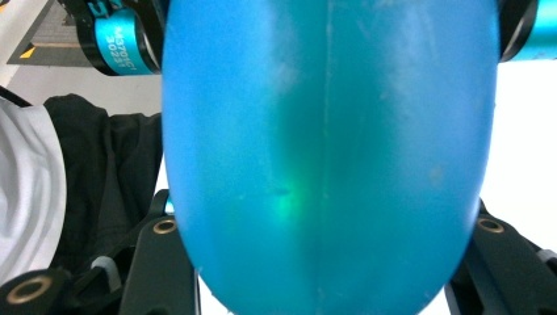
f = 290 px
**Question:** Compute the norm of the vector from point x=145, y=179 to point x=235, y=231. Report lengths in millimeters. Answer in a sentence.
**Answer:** Point x=235, y=231 lies at a distance from point x=145, y=179 of about 326 mm.

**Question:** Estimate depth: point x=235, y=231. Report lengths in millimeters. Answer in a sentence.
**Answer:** The camera's distance to point x=235, y=231 comes out to 54 mm.

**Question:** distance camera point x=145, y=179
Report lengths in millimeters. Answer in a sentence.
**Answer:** The distance from the camera to point x=145, y=179 is 342 mm.

